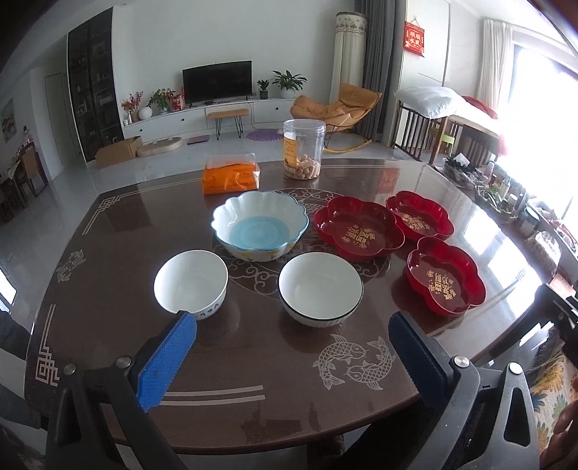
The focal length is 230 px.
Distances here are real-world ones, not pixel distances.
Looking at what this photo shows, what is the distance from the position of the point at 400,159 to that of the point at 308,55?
1810 mm

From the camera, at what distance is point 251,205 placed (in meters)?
0.470

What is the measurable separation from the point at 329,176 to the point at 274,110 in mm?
2400

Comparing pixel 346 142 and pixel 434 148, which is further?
pixel 346 142

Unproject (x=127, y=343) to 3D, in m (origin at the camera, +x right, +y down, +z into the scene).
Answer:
(-0.250, 0.163, 0.254)

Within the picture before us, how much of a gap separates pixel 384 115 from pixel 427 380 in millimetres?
2903

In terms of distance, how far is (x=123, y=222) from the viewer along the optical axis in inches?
18.70

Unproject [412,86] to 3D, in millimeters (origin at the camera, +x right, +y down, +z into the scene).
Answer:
(1394, -1731, 1913)

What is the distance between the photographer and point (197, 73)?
212.8 centimetres

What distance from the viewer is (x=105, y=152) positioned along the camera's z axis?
2.011 m

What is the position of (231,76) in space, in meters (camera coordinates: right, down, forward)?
(-0.716, -1.983, 2.277)

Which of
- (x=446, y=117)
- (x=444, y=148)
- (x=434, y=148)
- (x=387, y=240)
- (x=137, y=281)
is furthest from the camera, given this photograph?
(x=444, y=148)

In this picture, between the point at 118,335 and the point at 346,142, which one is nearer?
the point at 118,335

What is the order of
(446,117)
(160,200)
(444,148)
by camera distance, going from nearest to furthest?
(160,200) < (446,117) < (444,148)

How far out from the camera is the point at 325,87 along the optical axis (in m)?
2.597

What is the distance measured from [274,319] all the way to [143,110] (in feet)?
10.230

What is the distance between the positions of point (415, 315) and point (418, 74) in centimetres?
282.7

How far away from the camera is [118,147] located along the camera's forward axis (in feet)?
6.703

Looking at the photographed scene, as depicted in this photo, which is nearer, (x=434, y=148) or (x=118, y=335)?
(x=118, y=335)

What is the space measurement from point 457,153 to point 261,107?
2.951m

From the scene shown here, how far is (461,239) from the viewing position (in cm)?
45.9

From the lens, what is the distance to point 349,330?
0.981 ft

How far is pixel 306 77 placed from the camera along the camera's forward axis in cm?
248.1
